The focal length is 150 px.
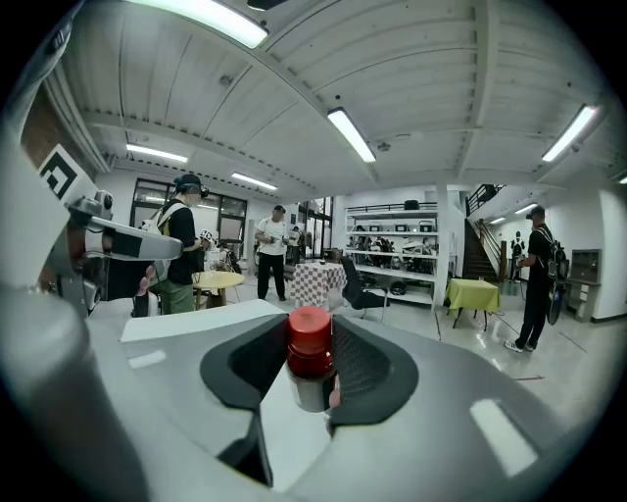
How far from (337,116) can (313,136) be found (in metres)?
0.965

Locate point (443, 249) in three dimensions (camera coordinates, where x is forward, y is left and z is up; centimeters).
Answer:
(235.4, -256.5, -7.5)

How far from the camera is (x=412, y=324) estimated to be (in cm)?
180.6

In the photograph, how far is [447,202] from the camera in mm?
2375

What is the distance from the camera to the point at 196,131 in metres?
1.753

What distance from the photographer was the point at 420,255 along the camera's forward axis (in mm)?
2286

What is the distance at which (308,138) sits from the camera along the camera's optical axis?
218.4 centimetres

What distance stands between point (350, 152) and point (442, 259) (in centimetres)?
264.8

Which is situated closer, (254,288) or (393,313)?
(393,313)

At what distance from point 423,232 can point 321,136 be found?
2.477 metres

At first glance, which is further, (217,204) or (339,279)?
(217,204)

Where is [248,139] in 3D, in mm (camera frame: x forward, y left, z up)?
(2178, 1136, 1879)

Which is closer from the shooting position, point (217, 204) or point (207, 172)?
point (207, 172)

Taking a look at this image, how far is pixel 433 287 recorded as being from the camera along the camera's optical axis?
2529 millimetres

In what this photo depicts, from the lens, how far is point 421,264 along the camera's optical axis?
304.1 cm

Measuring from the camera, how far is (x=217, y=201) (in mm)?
4352

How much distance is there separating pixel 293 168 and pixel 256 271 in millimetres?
3209

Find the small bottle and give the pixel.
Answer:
(310, 354)
